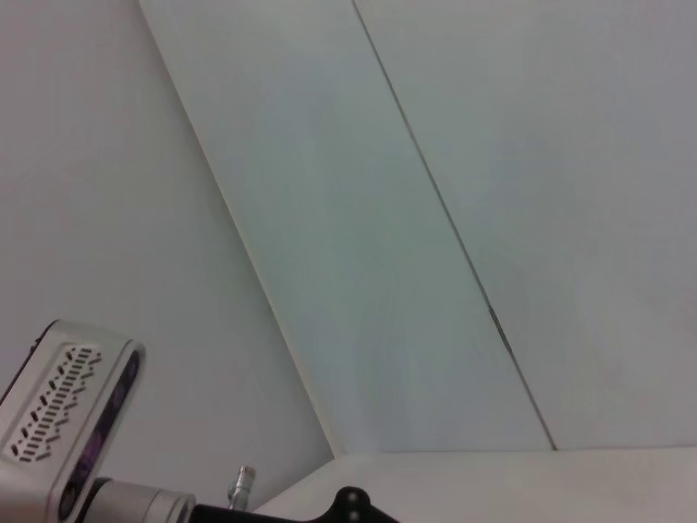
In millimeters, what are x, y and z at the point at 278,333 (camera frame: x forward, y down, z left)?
(1028, 110, 121)

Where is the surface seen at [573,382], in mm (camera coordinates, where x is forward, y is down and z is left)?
(649, 117, -213)

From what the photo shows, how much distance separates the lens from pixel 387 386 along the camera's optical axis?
0.872 metres

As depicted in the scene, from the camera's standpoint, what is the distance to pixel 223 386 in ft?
3.115

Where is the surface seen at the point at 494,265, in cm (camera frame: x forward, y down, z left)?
(67.9, 0.2, -14.3)

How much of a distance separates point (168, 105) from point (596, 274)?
0.699 metres

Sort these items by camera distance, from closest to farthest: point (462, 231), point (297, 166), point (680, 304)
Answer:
1. point (680, 304)
2. point (462, 231)
3. point (297, 166)

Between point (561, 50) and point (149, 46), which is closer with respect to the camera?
point (561, 50)

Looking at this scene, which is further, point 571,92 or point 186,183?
point 186,183

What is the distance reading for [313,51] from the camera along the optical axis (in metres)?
0.792

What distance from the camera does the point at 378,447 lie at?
0.926m

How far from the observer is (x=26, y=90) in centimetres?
88.3

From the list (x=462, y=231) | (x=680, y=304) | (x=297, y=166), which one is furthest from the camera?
(x=297, y=166)

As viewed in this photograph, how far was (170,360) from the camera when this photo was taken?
91.2cm

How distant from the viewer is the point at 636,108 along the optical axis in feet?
1.726

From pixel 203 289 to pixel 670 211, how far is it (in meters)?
0.652

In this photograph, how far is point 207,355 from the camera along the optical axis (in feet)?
3.106

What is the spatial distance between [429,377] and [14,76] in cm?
66.8

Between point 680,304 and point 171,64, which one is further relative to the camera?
point 171,64

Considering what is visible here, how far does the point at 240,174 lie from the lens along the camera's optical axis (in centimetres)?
98.5

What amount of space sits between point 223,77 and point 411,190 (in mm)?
371

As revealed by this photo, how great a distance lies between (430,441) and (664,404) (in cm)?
32.7

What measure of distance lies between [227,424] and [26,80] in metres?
0.539
